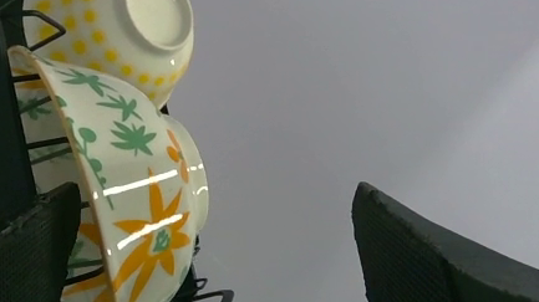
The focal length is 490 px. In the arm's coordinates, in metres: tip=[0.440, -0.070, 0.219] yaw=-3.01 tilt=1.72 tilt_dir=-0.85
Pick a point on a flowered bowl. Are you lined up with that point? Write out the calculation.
Flowered bowl: at (131, 219)
Going straight down, the gripper lands at: (164, 226)
Gap right in the image ≈ -0.007 m
Gap up in the image ≈ -0.008 m
Image right, in the arm's axes = (cos(yaw), sin(yaw)) = (cos(-3.01), sin(-3.01)) = (-0.991, -0.131)
Image up, in the arm's axes = (-sin(yaw), cos(yaw)) = (0.131, -0.991)
Move = gap right × image right + gap up × image up = -0.007 × (-0.991, -0.131) + (-0.008) × (0.131, -0.991) = (0.006, 0.009) m
Target = tip + move = (0.440, -0.070) + (0.006, 0.009) = (0.446, -0.061) m
Distance to move = √(0.006² + 0.009²) = 0.011 m
Lined up (within 0.02 m)? 0.011 < 0.02, so yes
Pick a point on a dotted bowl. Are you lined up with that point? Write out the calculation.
Dotted bowl: at (118, 19)
Going straight down, the gripper lands at: (164, 226)
Gap right in the image ≈ -0.070 m
Gap up in the image ≈ 0.143 m
Image right, in the arm's axes = (cos(yaw), sin(yaw)) = (cos(-3.01), sin(-3.01)) = (-0.991, -0.131)
Image up, in the arm's axes = (-sin(yaw), cos(yaw)) = (0.131, -0.991)
Move = gap right × image right + gap up × image up = -0.070 × (-0.991, -0.131) + 0.143 × (0.131, -0.991) = (0.088, -0.133) m
Target = tip + move = (0.440, -0.070) + (0.088, -0.133) = (0.528, -0.203) m
Distance to move = √(0.088² + (-0.133)²) = 0.159 m
Lined up (within 0.02 m)? 0.159 ≥ 0.02, so no
